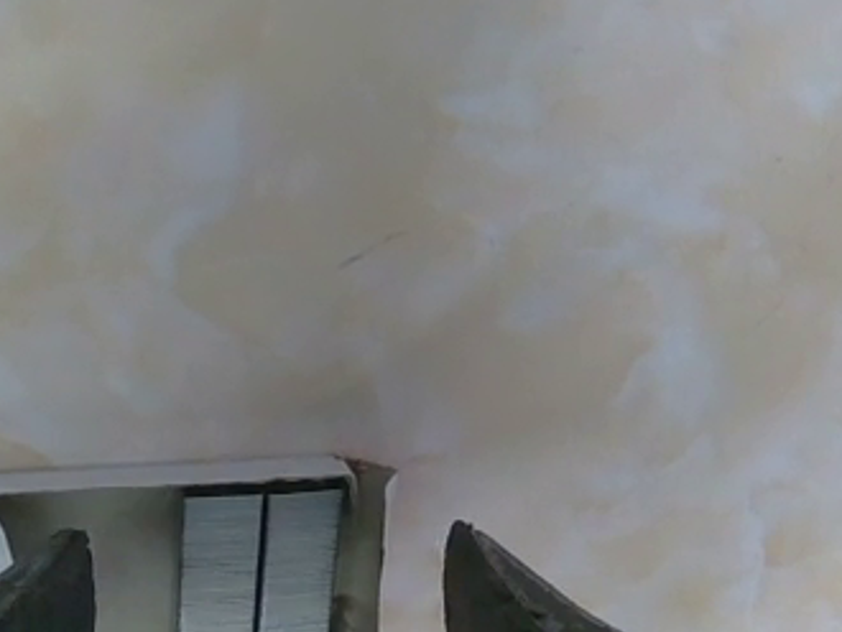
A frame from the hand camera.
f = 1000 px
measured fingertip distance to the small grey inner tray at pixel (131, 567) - 1.0 in
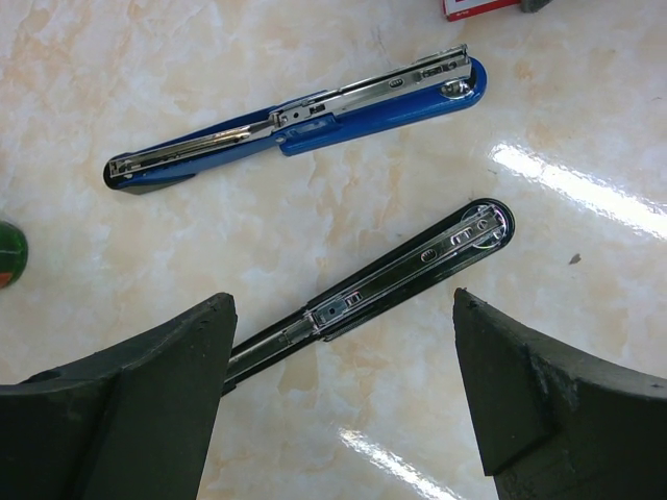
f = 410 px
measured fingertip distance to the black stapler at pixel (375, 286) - 4.4 in
